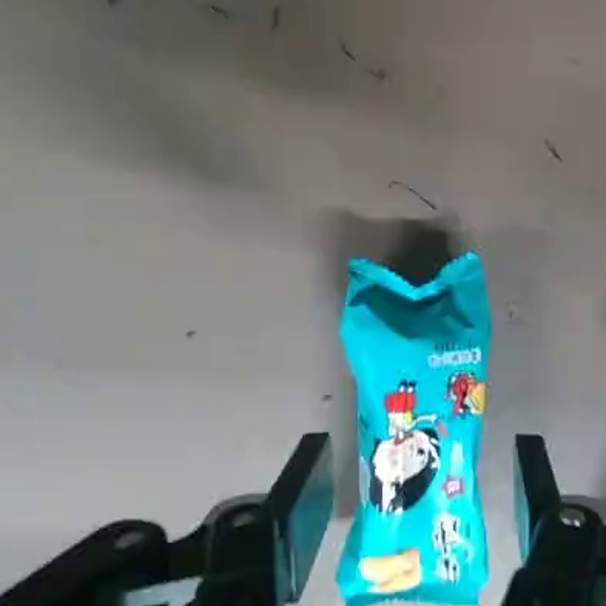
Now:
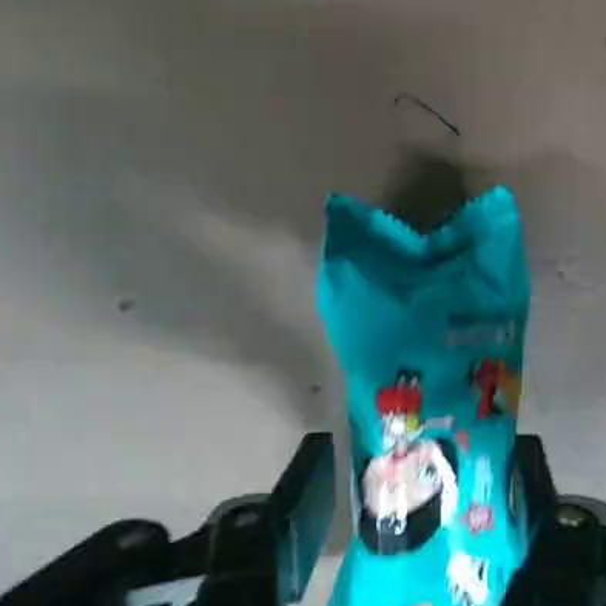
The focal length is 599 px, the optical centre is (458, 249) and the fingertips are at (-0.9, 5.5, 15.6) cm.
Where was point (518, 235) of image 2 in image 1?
[484, 286]
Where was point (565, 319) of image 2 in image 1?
[514, 346]
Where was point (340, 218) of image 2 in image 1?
[358, 274]
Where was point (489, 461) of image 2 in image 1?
[462, 446]
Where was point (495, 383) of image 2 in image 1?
[466, 391]
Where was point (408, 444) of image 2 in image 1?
[405, 432]
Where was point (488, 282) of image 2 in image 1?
[462, 319]
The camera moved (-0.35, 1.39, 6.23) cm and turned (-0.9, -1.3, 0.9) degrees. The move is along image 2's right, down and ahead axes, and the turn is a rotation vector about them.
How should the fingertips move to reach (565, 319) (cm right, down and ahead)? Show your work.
Match in image 1: (514, 346)
Lens distortion: small
Corrected for the turn = (514, 346) rotated by (0.9, 1.3, -0.9) degrees = (529, 336)
Disparity in x = 529 - 565 = -36 px
Pixels from centre = 529 - 458 = 71 px
Depth = (focal length * move right - pixels from centre * move ahead) / disparity = (599 * (-0.35) - 71 * 6.23) / (-36) = (-209.65 - 442.33) / (-36) = -651.98 / (-36) = 18.1 cm
Right of the camera = (x - centre x) * depth / focal length = (565 - 458) * 18.1 / 599 = 3.2 cm
Down from the camera = (y - centre y) * depth / focal length = (319 - 249) * 18.1 / 599 = 2.1 cm
From the fingertips = (right, down, depth) - fingertips = (3.2, 2.1, 18.1) - (-0.9, 5.5, 15.6) = (4.1, -3.4, 2.5) cm
Would closing now pinch that exact spot? no
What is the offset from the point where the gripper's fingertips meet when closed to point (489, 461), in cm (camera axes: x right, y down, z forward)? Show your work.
Match in image 1: (462, 446)
Lens distortion: small
Corrected for the turn = (462, 446) rotated by (0.9, 1.3, -0.9) degrees = (479, 436)
Disparity in y = 436 - 461 = -25 px
Pixels from centre = 436 - 249 = 187 px
Depth = (focal length * move down - pixels from centre * move ahead) / disparity = (599 * 1.39 - 187 * 6.23) / (-25) = (832.61 - 1165.01) / (-25) = -332.4 / (-25) = 13.3 cm
Right of the camera = (x - centre x) * depth / focal length = (489 - 458) * 13.3 / 599 = 0.7 cm
Down from the camera = (y - centre y) * depth / focal length = (461 - 249) * 13.3 / 599 = 4.7 cm
From the fingertips = (right, down, depth) - fingertips = (0.7, 4.7, 13.3) - (-0.9, 5.5, 15.6) = (1.6, -0.8, -2.3) cm
Would closing now pinch that exact spot? yes
